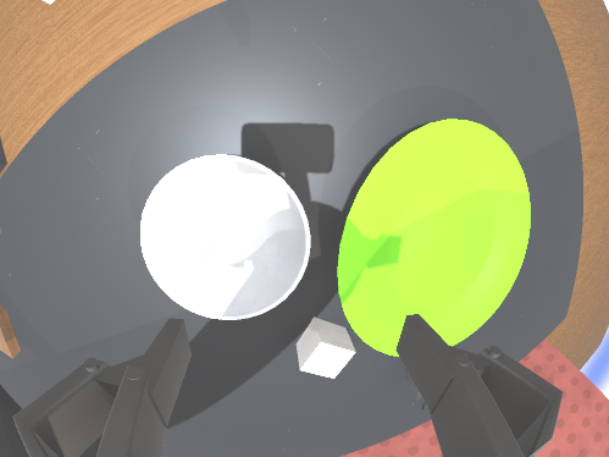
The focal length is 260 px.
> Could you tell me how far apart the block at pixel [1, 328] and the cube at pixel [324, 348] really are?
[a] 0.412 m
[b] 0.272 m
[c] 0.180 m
a
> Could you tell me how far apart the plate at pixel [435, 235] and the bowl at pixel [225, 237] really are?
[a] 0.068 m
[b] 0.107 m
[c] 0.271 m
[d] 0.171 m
d
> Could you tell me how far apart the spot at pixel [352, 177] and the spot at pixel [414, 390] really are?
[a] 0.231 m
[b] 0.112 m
a
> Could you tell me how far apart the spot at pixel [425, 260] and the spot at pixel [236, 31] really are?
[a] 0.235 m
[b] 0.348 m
a
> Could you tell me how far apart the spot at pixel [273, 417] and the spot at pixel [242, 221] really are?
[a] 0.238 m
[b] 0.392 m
a
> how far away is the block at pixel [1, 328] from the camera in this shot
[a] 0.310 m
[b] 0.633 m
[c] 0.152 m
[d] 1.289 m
c
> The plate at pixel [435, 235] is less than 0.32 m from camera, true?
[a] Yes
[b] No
a
